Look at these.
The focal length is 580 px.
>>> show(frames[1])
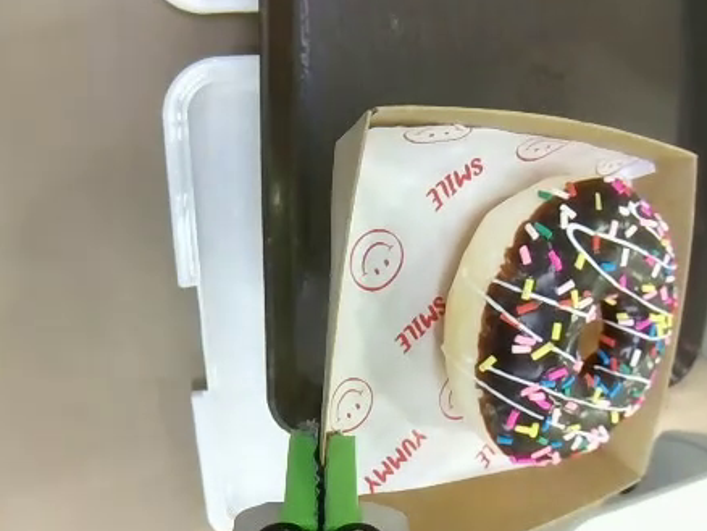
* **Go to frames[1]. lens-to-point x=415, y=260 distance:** 15.9 centimetres
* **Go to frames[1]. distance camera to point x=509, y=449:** 16.2 centimetres
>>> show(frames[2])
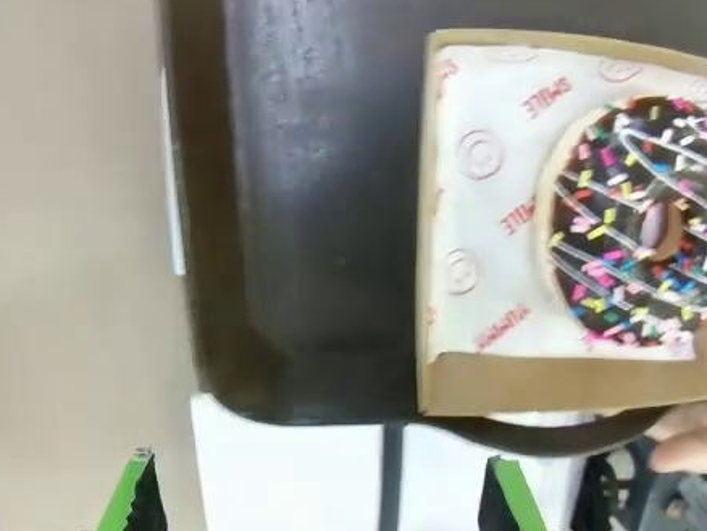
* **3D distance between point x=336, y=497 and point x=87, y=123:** 37.4 centimetres
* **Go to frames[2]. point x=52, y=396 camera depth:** 46.2 centimetres
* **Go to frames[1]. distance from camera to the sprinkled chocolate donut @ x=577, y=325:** 15.4 centimetres
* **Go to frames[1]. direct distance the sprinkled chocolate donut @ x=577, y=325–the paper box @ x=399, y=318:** 5.0 centimetres
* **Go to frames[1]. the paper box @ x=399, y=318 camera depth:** 16.1 centimetres
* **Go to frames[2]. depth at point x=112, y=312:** 44.4 centimetres
